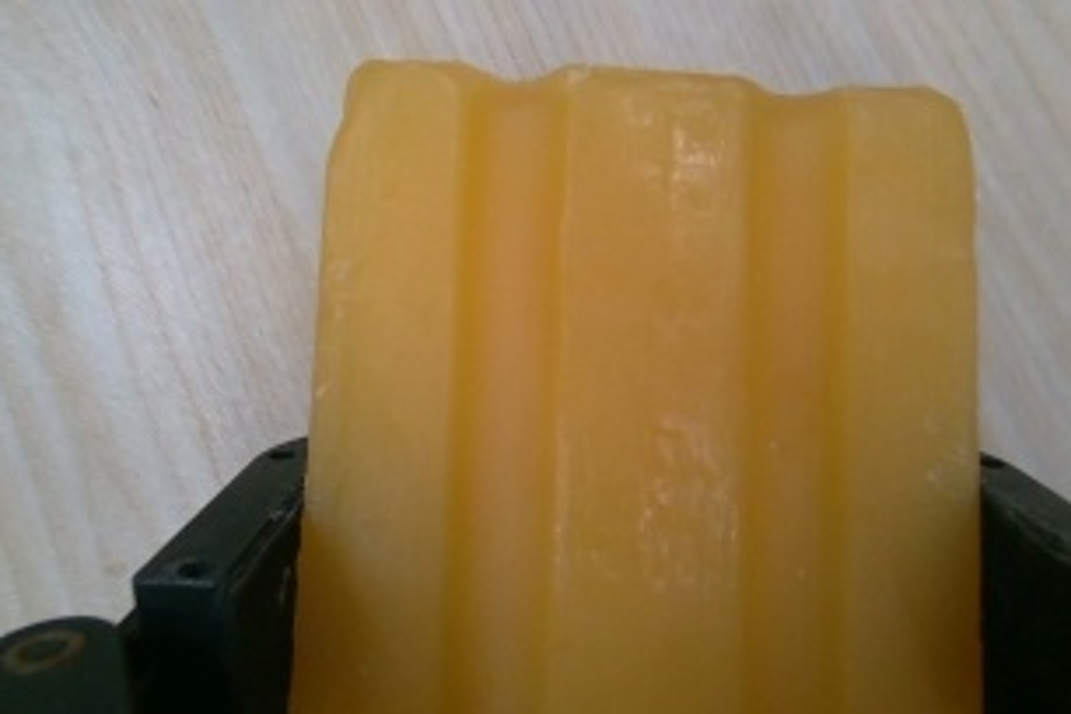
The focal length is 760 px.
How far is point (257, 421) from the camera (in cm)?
11.1
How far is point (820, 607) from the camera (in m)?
0.08
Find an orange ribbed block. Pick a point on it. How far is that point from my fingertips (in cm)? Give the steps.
Where the fingertips would meet: pixel (604, 463), depth: about 11.2 cm
Orange ribbed block: pixel (642, 561), depth: about 7.5 cm
Forward = object depth - fingertip depth = 7.5 - 11.2 = -3.7 cm
Right of the fingertips: about 0.1 cm
Down from the fingertips: about 0.8 cm
Straight-line distance = sqrt(forward^2 + right^2 + down^2) = sqrt((-3.7)^2 + 0.1^2 + 0.8^2) = 3.8 cm
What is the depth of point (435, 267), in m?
0.08
